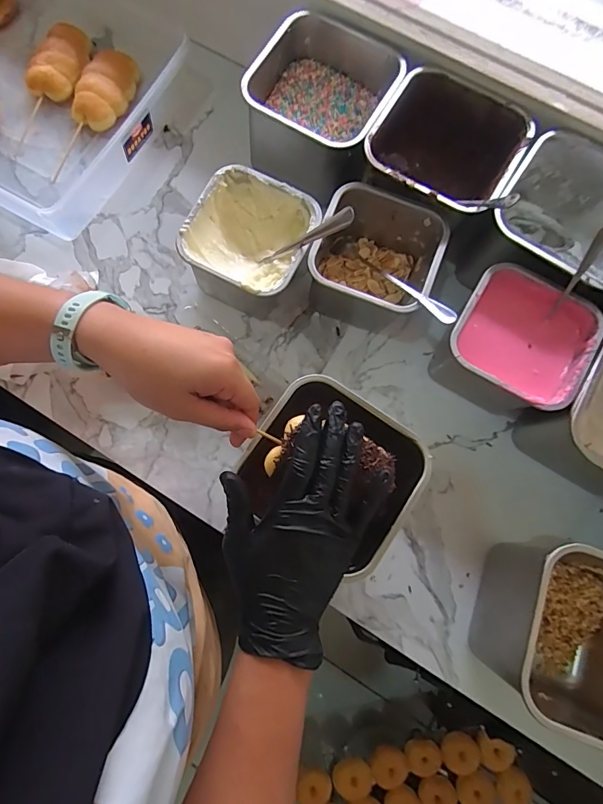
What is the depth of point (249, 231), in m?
0.413
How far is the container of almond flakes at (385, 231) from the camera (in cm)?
45.7
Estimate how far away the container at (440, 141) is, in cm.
45.3
